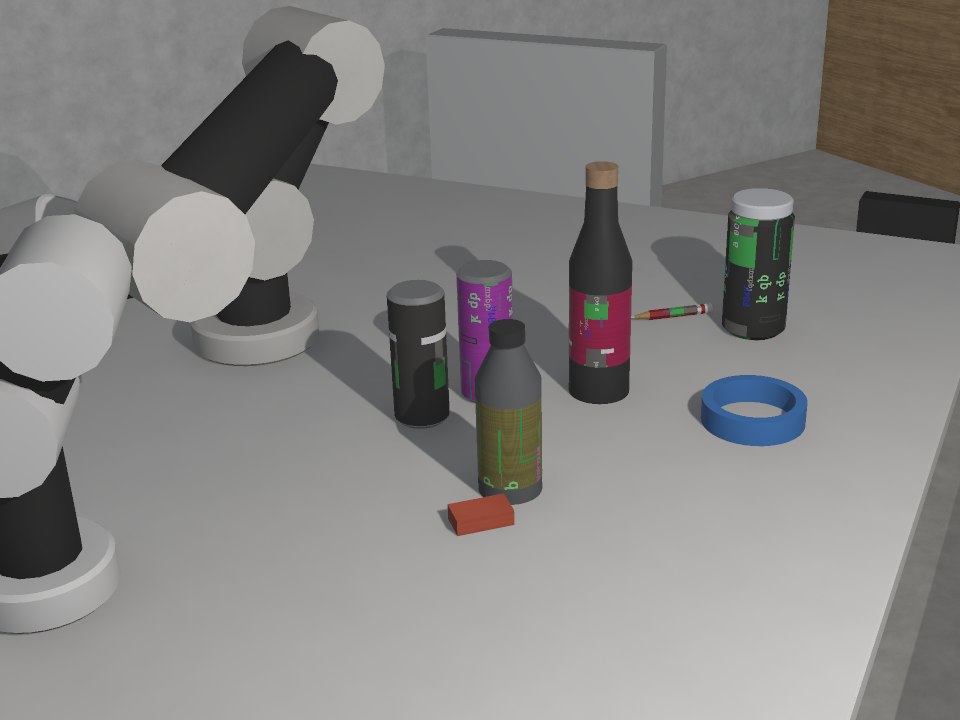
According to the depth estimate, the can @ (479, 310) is 1.20m from the camera.
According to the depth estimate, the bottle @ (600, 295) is 1.19m from the camera.
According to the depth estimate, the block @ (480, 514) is 1.05m from the camera.
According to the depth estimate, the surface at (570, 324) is 1.23m from the camera.
